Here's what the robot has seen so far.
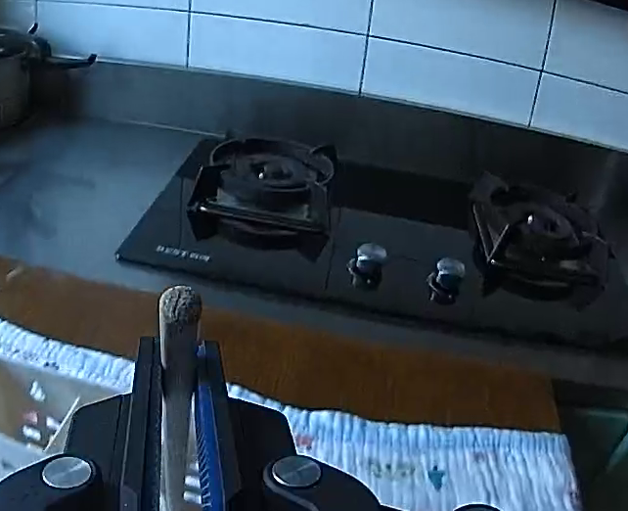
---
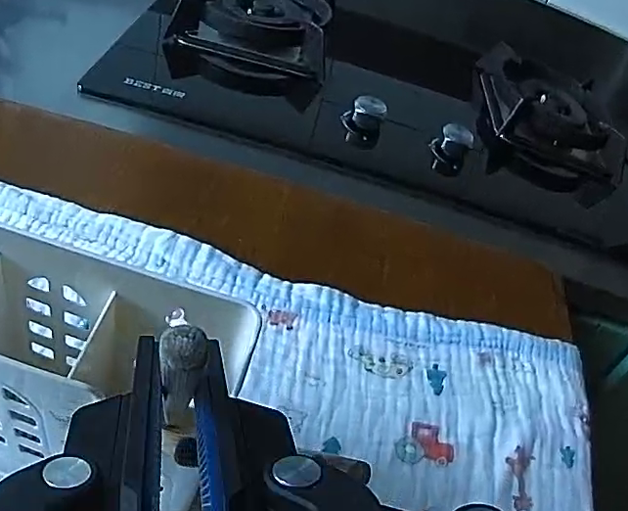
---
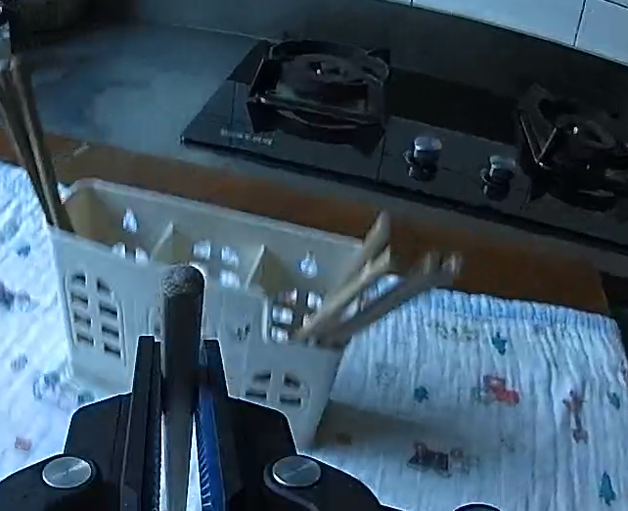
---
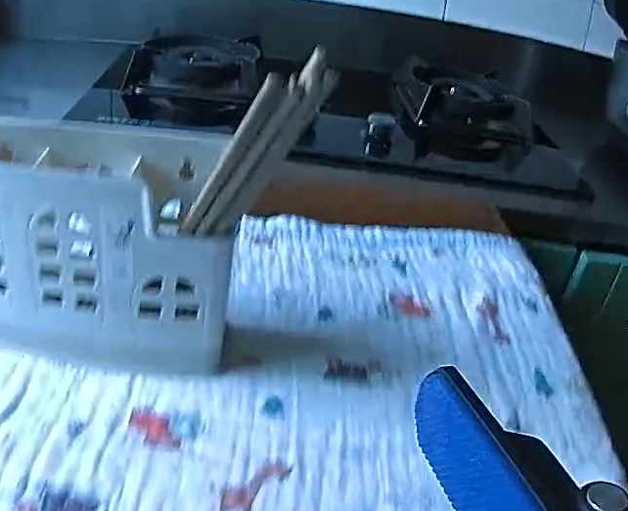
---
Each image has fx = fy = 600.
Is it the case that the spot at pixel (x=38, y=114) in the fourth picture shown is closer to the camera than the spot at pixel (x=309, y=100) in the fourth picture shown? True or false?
False.
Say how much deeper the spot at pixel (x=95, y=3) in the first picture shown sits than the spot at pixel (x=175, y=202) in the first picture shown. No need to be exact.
158 millimetres.
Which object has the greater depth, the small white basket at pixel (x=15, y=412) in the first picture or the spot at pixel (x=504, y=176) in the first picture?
The spot at pixel (x=504, y=176) in the first picture.
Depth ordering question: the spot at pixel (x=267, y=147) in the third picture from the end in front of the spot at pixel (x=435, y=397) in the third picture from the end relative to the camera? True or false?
False.
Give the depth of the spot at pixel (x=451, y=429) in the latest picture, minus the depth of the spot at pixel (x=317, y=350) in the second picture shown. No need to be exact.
-324 millimetres.
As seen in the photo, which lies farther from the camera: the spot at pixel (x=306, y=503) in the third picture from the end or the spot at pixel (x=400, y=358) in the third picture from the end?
The spot at pixel (x=400, y=358) in the third picture from the end.
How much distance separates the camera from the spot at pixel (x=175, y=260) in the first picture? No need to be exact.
751 millimetres.
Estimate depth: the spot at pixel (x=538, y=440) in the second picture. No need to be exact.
423 millimetres.
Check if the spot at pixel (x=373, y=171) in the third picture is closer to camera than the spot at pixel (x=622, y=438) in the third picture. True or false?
False.
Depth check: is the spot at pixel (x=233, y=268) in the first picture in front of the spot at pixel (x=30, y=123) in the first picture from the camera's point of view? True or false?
True.
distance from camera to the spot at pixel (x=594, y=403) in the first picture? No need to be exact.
682 millimetres.
